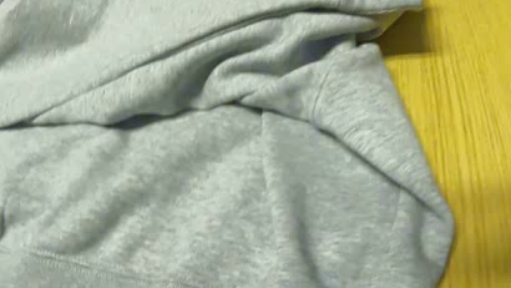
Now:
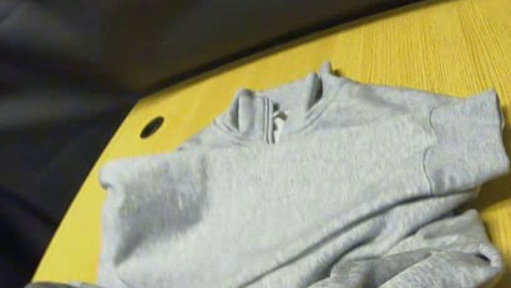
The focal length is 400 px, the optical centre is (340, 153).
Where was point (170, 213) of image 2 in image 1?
[57, 27]
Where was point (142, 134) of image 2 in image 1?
hidden
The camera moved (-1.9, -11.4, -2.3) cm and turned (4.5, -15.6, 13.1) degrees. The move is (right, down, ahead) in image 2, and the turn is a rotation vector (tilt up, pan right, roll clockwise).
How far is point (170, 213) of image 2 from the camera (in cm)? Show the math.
In image 1: (57, 27)
Lens distortion: too large to triangulate
Depth by eye ≈ 35.3 cm
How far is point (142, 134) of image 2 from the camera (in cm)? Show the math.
In image 1: hidden, so can't triangulate
Depth by eye ≈ 63.8 cm
